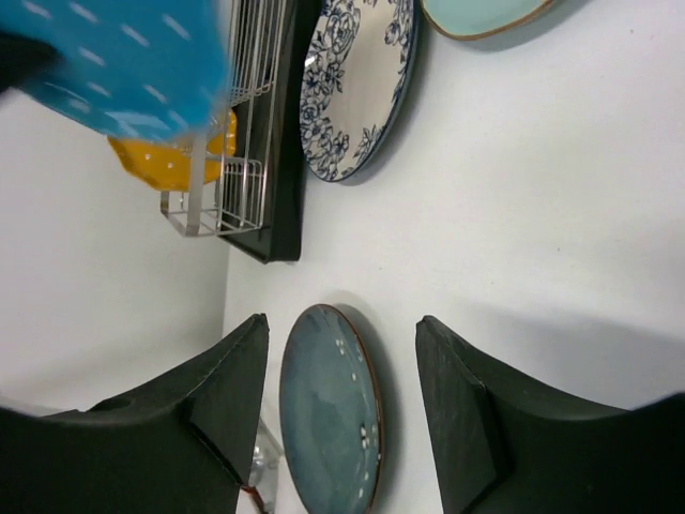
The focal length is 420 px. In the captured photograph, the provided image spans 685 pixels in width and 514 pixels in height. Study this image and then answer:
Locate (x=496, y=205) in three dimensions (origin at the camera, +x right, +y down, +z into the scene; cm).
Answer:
(9.4, -3.7, 27.1)

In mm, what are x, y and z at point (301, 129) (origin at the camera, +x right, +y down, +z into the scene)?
(-57, -156, 494)

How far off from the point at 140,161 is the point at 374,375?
524 millimetres

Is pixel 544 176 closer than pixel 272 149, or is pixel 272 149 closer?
pixel 544 176

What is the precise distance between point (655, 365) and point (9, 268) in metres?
0.93

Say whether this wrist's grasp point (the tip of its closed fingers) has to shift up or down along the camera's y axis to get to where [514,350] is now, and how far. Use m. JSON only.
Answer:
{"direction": "down", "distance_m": 0.032}

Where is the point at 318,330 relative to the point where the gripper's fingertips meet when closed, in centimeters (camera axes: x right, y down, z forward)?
(-3.1, 5.0, 29.4)

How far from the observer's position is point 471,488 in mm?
86

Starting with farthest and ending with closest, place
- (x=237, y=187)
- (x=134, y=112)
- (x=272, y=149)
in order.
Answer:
(x=237, y=187) → (x=272, y=149) → (x=134, y=112)

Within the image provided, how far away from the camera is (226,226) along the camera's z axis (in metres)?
0.67

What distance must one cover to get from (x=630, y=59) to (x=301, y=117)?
1.179 ft

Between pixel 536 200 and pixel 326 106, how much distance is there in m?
0.30

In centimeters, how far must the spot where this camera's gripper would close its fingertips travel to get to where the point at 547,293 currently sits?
14.3

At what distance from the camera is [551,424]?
2.07 inches

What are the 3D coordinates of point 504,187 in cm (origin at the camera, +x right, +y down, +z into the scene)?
(9.8, -4.7, 26.6)

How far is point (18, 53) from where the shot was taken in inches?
11.08

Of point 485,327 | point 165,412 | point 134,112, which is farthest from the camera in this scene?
point 134,112

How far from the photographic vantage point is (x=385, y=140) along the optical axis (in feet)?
1.26

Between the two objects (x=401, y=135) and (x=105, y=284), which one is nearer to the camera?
(x=401, y=135)

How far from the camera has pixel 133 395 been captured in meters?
0.08

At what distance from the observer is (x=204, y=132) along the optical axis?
315mm

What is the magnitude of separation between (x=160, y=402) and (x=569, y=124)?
0.24m

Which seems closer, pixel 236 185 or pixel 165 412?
pixel 165 412

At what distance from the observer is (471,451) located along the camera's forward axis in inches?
3.36

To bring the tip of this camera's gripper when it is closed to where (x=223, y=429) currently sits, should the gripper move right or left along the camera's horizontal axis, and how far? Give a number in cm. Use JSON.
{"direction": "left", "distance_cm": 2.5}

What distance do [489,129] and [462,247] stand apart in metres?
0.08

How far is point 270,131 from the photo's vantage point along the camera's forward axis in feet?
1.60
